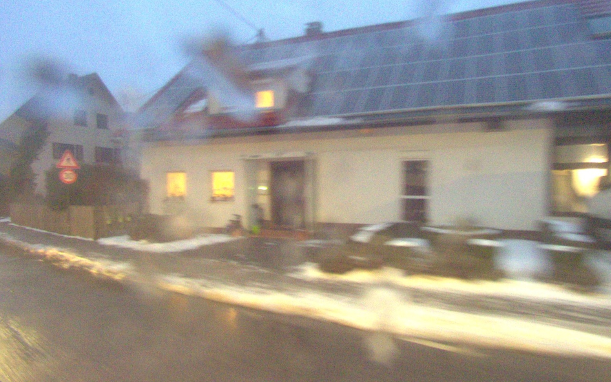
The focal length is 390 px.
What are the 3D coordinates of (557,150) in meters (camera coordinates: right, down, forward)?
(6.79, -1.06, 10.37)

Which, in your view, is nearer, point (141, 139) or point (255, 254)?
point (255, 254)

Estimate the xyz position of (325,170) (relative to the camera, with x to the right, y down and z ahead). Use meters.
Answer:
(0.67, -0.68, 13.20)

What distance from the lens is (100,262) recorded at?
10111 mm

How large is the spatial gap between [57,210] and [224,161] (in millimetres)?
8220

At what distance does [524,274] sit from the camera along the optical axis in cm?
594

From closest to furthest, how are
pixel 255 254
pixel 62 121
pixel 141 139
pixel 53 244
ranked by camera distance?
1. pixel 255 254
2. pixel 53 244
3. pixel 141 139
4. pixel 62 121

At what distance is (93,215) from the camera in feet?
47.9

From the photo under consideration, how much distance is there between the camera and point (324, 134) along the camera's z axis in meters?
13.2

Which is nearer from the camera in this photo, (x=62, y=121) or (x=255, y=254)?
(x=255, y=254)

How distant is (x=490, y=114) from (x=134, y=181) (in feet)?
49.0

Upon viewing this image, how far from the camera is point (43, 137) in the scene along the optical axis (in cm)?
2883

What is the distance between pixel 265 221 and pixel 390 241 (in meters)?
7.84

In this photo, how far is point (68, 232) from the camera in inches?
654

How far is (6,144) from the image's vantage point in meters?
29.7

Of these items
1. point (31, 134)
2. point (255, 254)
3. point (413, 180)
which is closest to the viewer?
point (255, 254)

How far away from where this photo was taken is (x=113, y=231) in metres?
15.3

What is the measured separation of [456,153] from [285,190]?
19.3 ft

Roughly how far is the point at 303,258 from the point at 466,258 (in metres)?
3.99

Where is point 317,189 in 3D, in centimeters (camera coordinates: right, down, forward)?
(43, -4, 1322)

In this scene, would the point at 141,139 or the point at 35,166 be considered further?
the point at 35,166

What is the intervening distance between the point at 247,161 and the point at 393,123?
16.7ft

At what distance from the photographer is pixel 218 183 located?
50.2 ft
